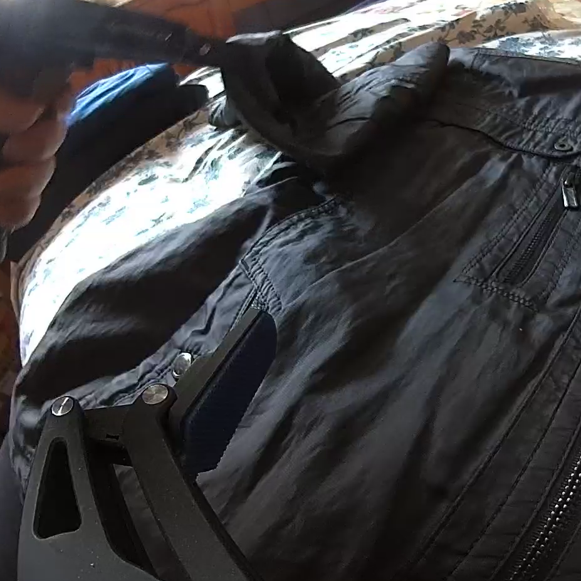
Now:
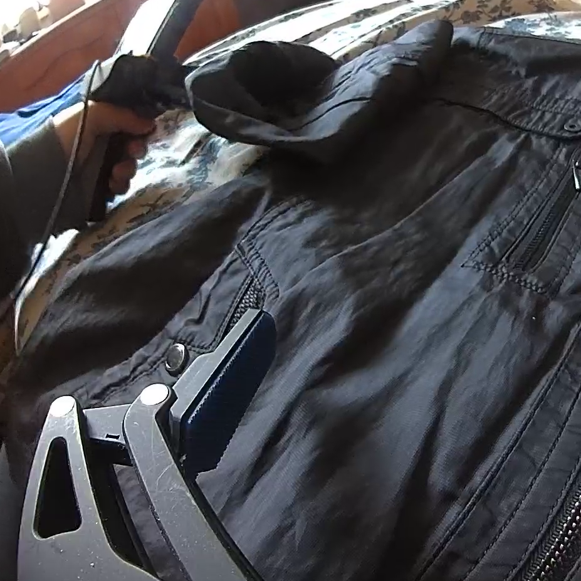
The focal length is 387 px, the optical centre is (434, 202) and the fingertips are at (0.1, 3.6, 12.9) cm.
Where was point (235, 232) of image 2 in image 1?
[239, 248]
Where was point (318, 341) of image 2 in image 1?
[318, 350]
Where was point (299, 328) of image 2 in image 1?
[300, 338]
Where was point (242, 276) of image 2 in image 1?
[246, 290]
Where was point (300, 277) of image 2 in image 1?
[301, 291]
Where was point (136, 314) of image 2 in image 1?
[144, 325]
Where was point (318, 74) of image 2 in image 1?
[322, 92]
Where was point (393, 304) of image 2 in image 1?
[388, 316]
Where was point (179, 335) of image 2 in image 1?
[186, 345]
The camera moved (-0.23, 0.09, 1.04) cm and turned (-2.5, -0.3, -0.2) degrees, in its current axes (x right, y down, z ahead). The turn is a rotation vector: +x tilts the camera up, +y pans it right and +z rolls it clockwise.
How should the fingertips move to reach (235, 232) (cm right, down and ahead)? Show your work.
Same point in image 1: (239, 248)
Lens distortion: too large to triangulate
Depth ≈ 17.3 cm
Right of the camera ≈ -9.8 cm
Down from the camera ≈ 1.5 cm
From the fingertips = (right, down, depth) - fingertips = (-9.8, 1.5, 17.3) - (0.1, 3.6, 12.9) = (-9.9, -2.1, 4.4) cm
Is that point where the fingertips would close? no
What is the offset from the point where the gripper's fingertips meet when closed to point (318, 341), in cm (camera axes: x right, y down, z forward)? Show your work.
Same point in image 1: (318, 350)
Lens distortion: too large to triangulate
Depth ≈ 12.6 cm
Right of the camera ≈ -4.1 cm
Down from the camera ≈ 4.9 cm
From the fingertips = (right, down, depth) - fingertips = (-4.1, 4.9, 12.6) - (0.1, 3.6, 12.9) = (-4.2, 1.3, -0.3) cm
Is that point where the fingertips would close? maybe
